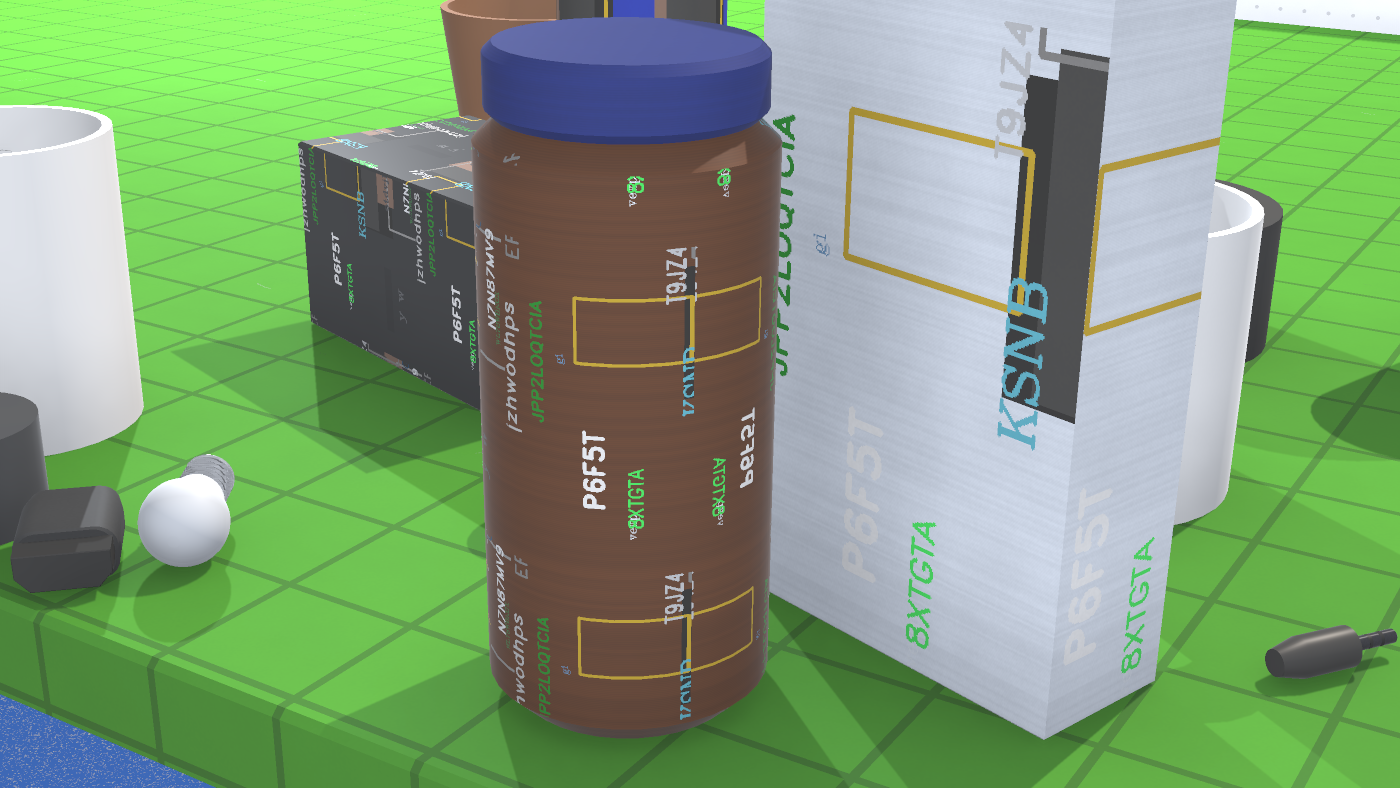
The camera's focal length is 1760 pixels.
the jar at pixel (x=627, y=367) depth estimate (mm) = 345
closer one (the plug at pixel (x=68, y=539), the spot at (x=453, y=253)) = plug at pixel (x=68, y=539)
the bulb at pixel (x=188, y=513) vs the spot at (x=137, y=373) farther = spot at (x=137, y=373)
